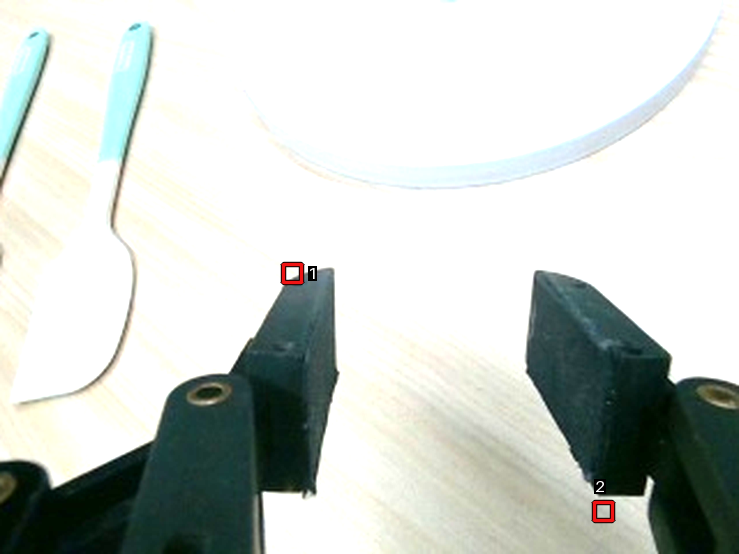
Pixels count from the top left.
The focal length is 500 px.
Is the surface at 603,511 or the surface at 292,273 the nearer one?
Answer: The surface at 603,511
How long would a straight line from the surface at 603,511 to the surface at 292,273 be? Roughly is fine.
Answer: Roughly 0.12 m
